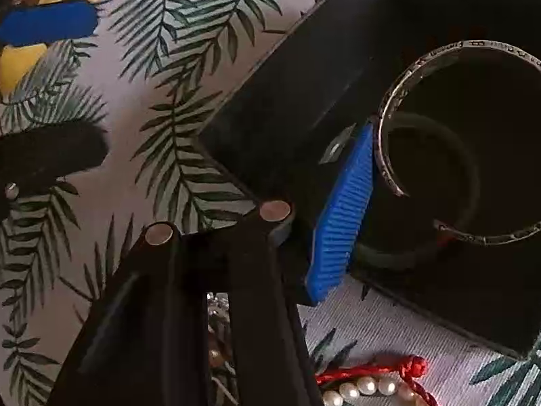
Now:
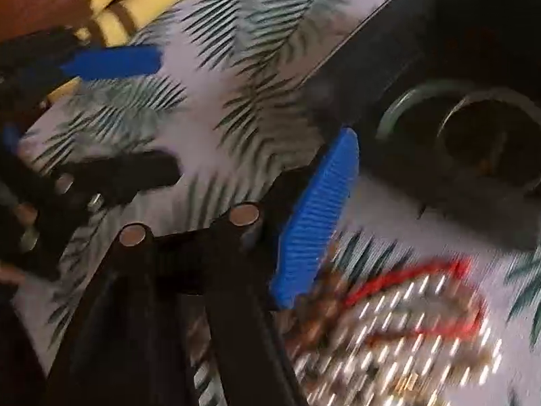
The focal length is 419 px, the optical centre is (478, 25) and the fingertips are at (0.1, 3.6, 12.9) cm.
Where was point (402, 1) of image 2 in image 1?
out of view
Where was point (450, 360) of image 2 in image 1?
out of view
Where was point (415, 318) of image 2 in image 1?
out of view
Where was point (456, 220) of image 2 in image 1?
[412, 305]
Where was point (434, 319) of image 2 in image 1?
out of view
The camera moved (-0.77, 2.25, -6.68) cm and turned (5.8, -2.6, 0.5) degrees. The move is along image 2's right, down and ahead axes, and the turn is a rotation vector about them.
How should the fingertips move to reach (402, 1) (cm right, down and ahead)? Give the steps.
Match in image 1: out of view, so can't triangulate
Depth ≈ 23.9 cm
Right of the camera = (x - centre x) * depth / focal length = (402 - 478) * 23.9 / 419 = -4.3 cm
Down from the camera = (y - centre y) * depth / focal length = (1 - 25) * 23.9 / 419 = -1.4 cm
From the fingertips = (right, down, depth) - fingertips = (-4.3, -1.4, 23.9) - (0.1, 3.6, 12.9) = (-4.4, -5.0, 11.0) cm
Is that point where the fingertips would close? no
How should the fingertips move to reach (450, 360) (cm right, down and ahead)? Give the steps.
Match in image 1: out of view, so can't triangulate
Depth ≈ 13.0 cm
Right of the camera ≈ -1.1 cm
Down from the camera ≈ 13.7 cm
From the fingertips = (right, down, depth) - fingertips = (-1.1, 13.7, 13.0) - (0.1, 3.6, 12.9) = (-1.2, 10.1, 0.1) cm
Is that point where the fingertips would close? no
